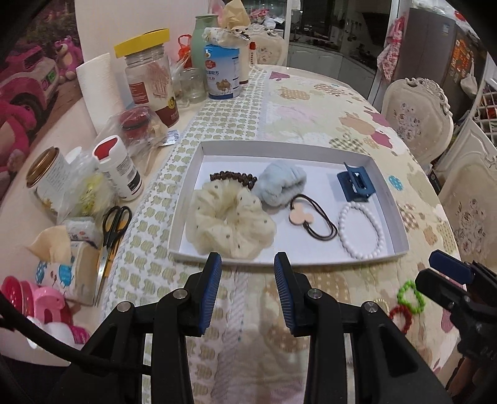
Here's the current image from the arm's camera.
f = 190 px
Q1. is the pale blue scrunchie seen at (x=282, y=180) over 9 cm wide
Answer yes or no.
A1. no

Q2. Estimate how far from the lens the pale blue scrunchie seen at (x=282, y=180) is. Report lengths in cm.
A2. 24.8 cm

Q3. Is the breadth of the cream scrunchie seen at (x=226, y=220) smaller than 20 cm? Answer yes or no.
A3. yes

Q4. distance camera the cream scrunchie seen at (x=226, y=220)
Report lengths in cm.
A4. 23.8 cm

